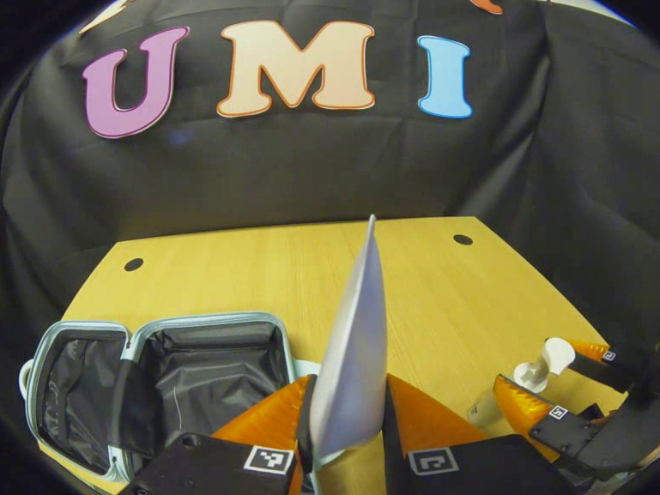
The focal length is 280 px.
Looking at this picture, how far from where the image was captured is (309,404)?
0.322ft

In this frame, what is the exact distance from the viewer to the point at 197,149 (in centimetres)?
53.9

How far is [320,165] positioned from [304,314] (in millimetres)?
393

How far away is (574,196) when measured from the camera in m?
0.603

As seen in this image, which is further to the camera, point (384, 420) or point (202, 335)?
point (202, 335)

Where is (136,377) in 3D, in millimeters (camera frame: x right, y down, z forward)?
(-257, 180, 251)

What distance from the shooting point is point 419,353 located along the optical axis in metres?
0.361

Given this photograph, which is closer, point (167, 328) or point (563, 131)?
point (167, 328)

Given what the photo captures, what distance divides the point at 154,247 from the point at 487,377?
31.25 inches

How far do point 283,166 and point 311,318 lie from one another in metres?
0.397

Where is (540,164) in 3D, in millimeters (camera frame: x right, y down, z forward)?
(643, -313, 636)

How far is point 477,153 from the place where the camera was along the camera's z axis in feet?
2.178

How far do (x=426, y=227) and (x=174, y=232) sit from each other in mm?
680

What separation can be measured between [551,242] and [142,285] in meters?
1.197

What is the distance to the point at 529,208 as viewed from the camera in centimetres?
69.1

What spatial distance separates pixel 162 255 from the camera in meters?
0.593

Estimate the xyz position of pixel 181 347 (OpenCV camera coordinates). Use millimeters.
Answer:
(-217, 156, 329)

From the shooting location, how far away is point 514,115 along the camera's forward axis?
23.32 inches

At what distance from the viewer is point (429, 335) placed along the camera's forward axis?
39.0 cm

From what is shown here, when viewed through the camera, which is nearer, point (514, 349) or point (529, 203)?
point (514, 349)

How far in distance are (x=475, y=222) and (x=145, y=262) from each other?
912 mm

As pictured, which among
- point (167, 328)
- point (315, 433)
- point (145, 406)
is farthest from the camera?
point (167, 328)

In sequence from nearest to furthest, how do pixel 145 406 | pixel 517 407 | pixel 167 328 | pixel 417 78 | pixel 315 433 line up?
pixel 315 433
pixel 517 407
pixel 145 406
pixel 167 328
pixel 417 78
